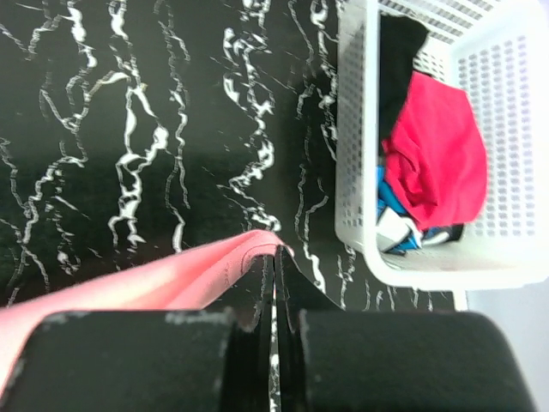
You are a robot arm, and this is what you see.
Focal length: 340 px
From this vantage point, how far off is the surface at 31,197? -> 10.5 inches
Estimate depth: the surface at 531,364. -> 17.4 inches
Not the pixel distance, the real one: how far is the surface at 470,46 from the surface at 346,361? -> 21.5 inches
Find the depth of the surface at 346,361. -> 1.2 inches
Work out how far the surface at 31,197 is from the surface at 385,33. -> 13.0 inches
